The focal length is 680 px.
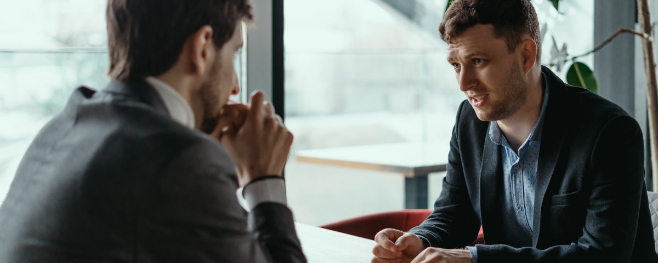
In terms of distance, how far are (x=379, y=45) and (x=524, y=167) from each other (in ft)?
6.82

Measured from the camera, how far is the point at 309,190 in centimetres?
409

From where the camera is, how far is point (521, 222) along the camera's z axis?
6.02 ft

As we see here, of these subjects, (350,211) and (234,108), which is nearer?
(234,108)

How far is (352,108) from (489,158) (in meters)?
2.03

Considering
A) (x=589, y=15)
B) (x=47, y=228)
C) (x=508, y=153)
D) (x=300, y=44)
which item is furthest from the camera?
(x=589, y=15)

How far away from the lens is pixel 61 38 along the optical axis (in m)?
2.42

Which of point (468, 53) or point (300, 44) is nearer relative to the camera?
point (468, 53)

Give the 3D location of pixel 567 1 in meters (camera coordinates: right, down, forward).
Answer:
(1.42, -0.77, 4.06)

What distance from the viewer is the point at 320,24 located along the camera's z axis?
3.51 m

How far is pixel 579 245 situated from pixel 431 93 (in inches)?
93.3

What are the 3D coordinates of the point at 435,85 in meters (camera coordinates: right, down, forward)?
(0.61, -0.26, 3.89)

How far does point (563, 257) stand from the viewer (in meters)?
1.55

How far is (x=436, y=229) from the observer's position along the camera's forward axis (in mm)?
1867

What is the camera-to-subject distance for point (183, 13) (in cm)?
102

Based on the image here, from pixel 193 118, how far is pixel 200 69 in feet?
0.29

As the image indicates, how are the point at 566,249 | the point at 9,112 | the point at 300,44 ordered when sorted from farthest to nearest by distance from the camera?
1. the point at 300,44
2. the point at 9,112
3. the point at 566,249

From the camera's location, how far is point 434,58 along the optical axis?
3832 mm

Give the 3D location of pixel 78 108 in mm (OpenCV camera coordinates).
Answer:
(-369, -33, 1004)

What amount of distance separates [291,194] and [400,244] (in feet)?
7.06

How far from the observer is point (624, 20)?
157 inches

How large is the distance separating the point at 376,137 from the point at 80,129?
10.2 feet

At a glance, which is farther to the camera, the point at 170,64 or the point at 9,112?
the point at 9,112
